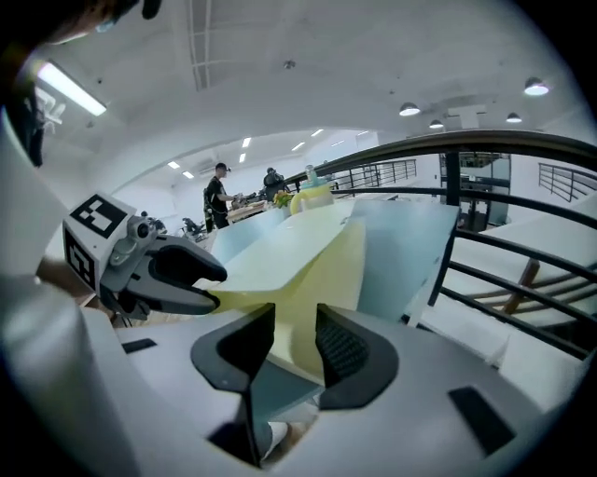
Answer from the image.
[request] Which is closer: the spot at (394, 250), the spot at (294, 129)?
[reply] the spot at (394, 250)
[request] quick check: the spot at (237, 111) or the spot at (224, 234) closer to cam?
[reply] the spot at (224, 234)
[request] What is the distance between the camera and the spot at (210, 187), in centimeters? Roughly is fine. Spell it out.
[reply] two hundred fourteen centimetres
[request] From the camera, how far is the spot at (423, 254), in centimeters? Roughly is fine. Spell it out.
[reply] twenty-two centimetres
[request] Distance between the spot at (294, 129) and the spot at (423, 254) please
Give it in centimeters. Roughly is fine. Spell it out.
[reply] three hundred thirty-seven centimetres
